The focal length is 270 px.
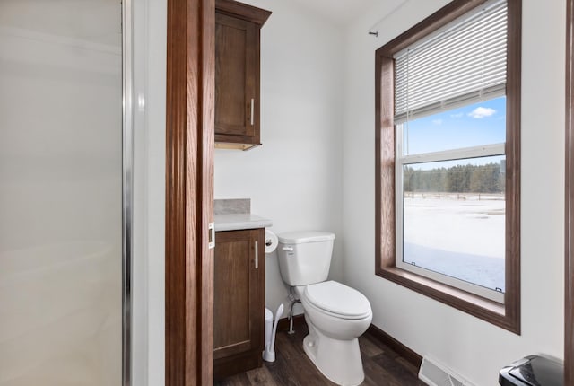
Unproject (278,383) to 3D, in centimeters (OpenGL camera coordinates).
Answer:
(-5, -104, -149)

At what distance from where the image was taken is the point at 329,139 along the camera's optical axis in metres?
2.25

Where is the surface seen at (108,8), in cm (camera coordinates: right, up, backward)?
(-54, 56, -83)

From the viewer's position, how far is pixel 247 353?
5.18 ft

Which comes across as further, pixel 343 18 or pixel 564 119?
pixel 343 18

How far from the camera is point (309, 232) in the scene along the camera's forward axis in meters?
2.06

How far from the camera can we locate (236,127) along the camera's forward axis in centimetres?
163

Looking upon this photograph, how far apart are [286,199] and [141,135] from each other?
139cm

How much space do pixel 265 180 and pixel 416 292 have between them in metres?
1.23

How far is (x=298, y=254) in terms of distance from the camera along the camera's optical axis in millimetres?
1874

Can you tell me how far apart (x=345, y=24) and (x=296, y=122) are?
940 mm

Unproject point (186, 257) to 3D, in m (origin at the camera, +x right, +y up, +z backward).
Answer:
(-0.27, -0.17, -0.74)

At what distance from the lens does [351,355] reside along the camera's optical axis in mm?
1544

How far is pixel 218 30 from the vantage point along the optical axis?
156cm

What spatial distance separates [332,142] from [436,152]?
0.82m

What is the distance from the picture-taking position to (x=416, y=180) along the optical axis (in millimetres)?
1829

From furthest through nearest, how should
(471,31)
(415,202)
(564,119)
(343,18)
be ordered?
(343,18) > (415,202) > (471,31) > (564,119)

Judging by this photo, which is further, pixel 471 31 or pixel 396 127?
pixel 396 127

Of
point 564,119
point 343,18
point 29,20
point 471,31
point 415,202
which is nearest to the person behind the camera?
point 29,20

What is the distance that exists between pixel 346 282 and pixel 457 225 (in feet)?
3.34

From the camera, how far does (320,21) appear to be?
7.20ft

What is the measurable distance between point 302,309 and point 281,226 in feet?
2.25

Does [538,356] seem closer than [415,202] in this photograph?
Yes
